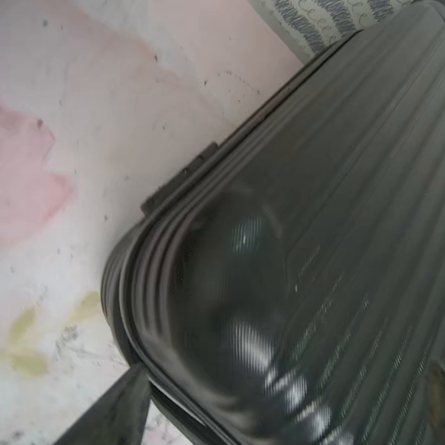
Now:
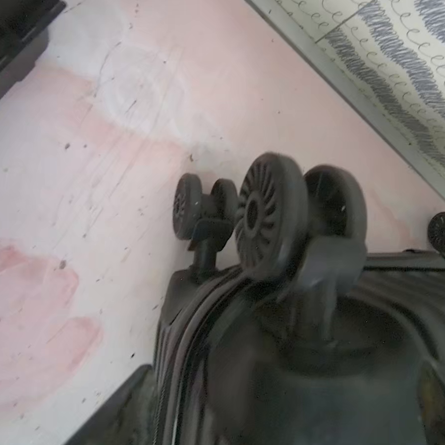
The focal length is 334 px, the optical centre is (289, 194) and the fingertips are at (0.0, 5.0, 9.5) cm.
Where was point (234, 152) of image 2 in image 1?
[192, 61]
